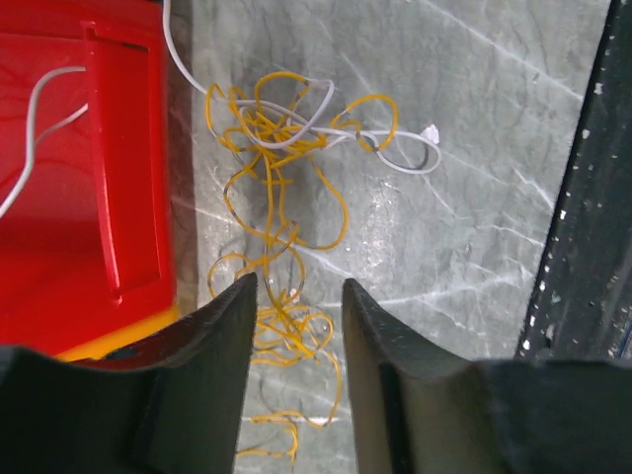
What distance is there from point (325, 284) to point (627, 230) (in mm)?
166

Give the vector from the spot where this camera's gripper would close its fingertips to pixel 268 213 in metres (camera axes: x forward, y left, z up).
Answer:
(0.043, 0.017, 0.030)

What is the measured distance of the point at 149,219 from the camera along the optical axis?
153mm

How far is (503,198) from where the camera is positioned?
198mm

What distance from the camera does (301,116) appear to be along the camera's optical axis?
178 millimetres

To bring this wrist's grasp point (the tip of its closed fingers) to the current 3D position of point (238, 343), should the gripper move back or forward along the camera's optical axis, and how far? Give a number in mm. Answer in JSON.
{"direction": "back", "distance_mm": 37}

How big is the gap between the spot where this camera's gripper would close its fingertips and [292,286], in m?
0.06

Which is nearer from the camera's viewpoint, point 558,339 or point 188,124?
point 188,124

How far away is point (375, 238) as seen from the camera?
20.0cm

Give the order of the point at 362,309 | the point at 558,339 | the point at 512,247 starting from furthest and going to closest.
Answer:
the point at 558,339
the point at 512,247
the point at 362,309

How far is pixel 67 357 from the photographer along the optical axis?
5.48 inches

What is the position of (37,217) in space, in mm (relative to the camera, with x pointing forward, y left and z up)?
(181, 132, 10)

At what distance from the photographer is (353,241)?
7.87 inches

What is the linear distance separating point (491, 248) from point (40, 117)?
22.5 centimetres

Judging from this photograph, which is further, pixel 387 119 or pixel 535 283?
pixel 535 283

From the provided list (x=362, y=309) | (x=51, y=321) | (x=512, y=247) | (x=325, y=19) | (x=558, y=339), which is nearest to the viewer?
(x=362, y=309)

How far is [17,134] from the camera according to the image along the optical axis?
0.17m

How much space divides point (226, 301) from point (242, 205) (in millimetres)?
86

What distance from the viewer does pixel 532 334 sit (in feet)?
0.74

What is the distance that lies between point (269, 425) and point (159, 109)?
7.45 inches

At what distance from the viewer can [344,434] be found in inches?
9.56

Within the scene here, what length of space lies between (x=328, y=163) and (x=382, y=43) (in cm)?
5.8

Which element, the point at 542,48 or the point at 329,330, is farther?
the point at 329,330

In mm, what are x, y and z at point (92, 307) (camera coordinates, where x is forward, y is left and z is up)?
(146, 85, -26)

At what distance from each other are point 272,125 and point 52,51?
0.10m

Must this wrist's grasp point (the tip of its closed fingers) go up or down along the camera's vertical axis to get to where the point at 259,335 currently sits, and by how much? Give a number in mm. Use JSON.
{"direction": "down", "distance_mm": 36}

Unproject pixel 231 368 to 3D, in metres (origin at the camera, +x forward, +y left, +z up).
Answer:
(0.104, 0.022, -0.035)
